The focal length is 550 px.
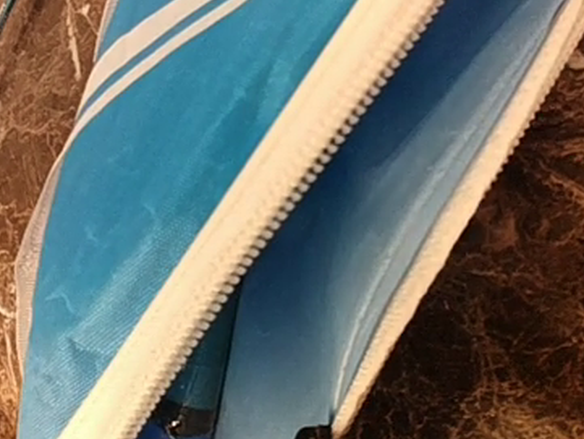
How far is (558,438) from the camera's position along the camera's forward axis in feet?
0.38

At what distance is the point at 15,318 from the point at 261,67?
246 mm

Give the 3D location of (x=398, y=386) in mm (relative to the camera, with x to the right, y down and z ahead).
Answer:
(28, 45, 143)

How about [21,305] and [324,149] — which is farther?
[21,305]

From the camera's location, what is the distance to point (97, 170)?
9.6cm

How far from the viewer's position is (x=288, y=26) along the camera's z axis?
0.275ft

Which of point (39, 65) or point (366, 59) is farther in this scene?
point (39, 65)

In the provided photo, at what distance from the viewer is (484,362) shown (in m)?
0.13

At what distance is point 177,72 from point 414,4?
0.04m

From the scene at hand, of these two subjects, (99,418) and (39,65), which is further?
(39,65)

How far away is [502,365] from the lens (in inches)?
5.00

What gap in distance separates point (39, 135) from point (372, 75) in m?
0.25

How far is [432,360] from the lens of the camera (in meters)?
0.14

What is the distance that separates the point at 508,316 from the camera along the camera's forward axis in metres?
0.13

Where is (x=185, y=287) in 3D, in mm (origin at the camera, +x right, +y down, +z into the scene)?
(-15, 10, 78)

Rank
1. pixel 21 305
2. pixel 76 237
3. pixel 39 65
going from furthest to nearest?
pixel 39 65, pixel 21 305, pixel 76 237

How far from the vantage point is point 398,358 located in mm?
144

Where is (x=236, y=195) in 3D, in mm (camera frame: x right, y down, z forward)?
(-8, -3, 78)

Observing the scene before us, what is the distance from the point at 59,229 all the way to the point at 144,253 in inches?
0.94

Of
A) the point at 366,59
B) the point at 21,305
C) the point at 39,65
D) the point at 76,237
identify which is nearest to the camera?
the point at 366,59

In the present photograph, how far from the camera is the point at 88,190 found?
9.5cm

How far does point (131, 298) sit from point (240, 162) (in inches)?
1.07

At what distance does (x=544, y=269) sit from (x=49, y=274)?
0.355ft
